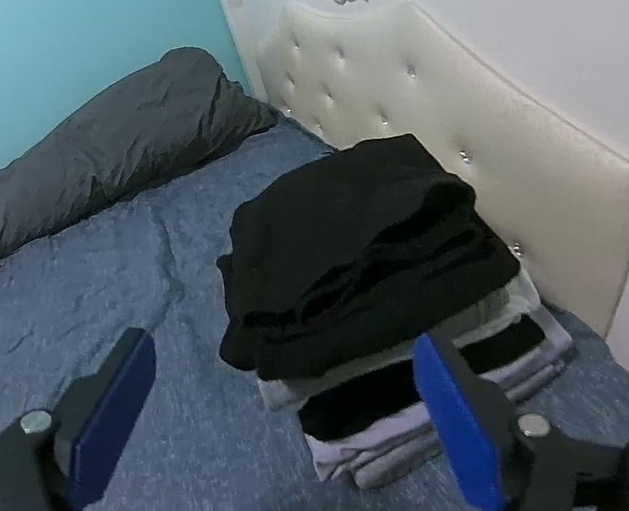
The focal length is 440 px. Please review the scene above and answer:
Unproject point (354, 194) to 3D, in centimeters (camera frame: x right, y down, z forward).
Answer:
(3.2, -4.8, 34.7)

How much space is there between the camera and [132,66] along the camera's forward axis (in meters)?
1.150

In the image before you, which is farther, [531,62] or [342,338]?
[531,62]

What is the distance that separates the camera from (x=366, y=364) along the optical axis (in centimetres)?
33.3

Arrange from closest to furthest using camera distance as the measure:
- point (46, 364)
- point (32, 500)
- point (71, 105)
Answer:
point (32, 500)
point (46, 364)
point (71, 105)

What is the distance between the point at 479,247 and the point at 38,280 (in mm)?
965

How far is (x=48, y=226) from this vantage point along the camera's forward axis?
0.993 m

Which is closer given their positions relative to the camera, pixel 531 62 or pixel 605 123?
pixel 605 123

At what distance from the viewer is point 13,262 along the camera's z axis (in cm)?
94.6

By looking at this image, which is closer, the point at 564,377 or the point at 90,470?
the point at 90,470

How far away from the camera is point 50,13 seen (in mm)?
953

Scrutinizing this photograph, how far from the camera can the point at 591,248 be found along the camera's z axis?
388mm

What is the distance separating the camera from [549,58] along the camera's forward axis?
13.39 inches

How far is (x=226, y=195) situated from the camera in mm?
932

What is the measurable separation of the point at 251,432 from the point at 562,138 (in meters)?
0.461

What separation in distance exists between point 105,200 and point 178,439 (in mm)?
745

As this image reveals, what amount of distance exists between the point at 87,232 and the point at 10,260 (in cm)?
25.5

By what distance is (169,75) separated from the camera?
99.5 cm

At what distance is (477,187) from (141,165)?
2.643 ft

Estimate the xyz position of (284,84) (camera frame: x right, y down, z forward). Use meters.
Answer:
(-0.070, -0.421, 1.015)

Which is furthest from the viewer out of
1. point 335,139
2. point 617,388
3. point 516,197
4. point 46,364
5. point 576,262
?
point 335,139

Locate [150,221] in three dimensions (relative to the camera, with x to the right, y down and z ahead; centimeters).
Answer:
(-37.3, -7.5, 94.0)

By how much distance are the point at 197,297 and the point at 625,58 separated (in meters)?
0.676
